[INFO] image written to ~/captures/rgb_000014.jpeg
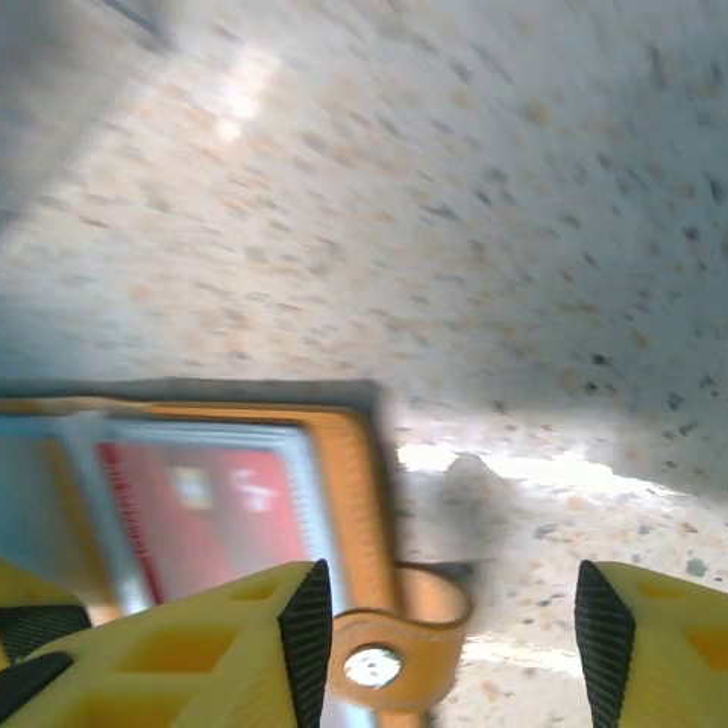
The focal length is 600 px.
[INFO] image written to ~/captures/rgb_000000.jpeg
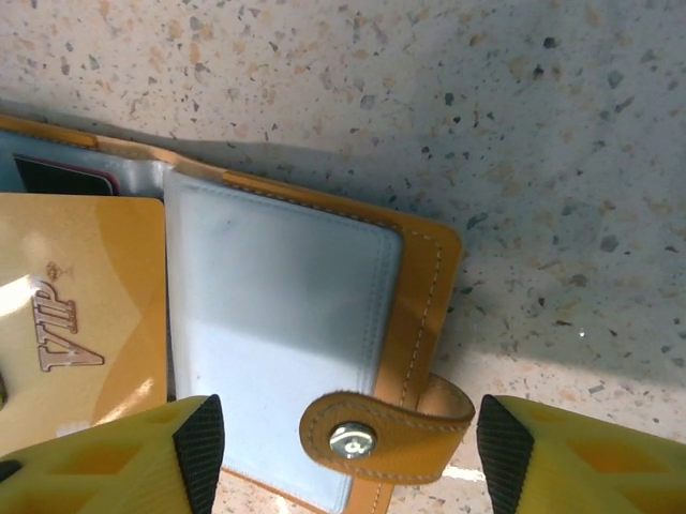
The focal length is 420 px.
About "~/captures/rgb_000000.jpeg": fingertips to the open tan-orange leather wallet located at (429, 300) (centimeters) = 3.1
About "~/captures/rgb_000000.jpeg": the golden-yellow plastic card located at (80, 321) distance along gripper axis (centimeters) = 2.6
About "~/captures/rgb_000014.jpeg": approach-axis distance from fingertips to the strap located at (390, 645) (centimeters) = 1.6
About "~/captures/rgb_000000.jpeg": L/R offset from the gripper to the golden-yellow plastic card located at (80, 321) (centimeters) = left by 7.3
